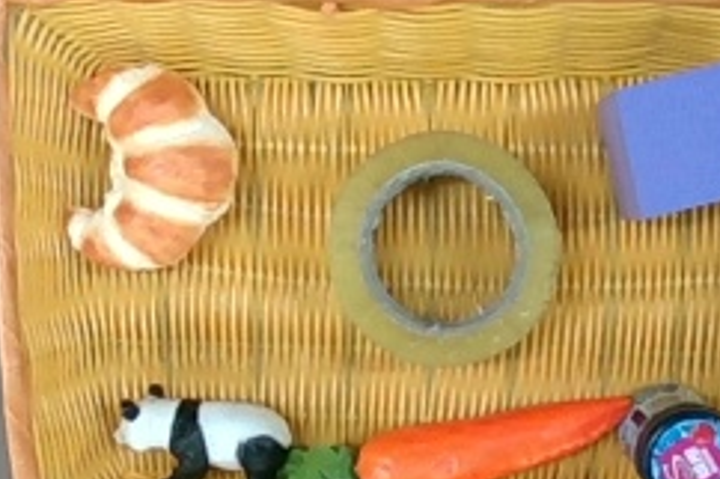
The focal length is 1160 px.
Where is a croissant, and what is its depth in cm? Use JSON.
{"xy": [174, 156], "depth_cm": 54.7}
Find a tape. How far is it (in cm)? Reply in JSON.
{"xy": [429, 156], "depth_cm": 54.5}
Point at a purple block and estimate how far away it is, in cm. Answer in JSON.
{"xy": [682, 129], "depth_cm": 52.6}
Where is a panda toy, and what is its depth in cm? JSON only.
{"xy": [245, 438], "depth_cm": 58.3}
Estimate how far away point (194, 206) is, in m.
0.556
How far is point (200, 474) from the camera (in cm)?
59.5
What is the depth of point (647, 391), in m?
0.592
